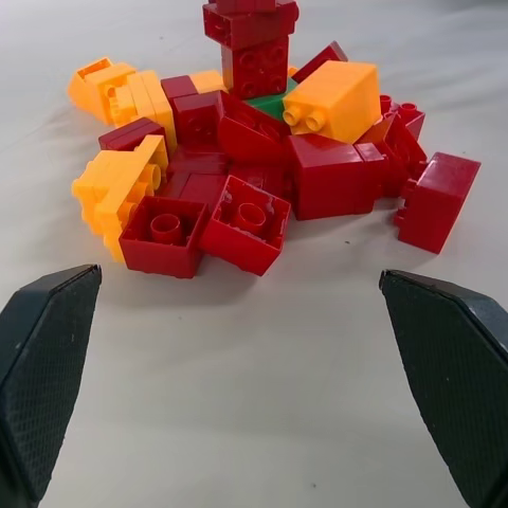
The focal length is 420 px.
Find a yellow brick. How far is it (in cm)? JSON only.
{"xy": [334, 105], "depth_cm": 17.8}
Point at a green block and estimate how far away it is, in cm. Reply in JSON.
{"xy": [271, 105], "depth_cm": 21.2}
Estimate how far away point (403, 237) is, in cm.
18.0
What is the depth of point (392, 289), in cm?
9.9
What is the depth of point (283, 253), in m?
0.189
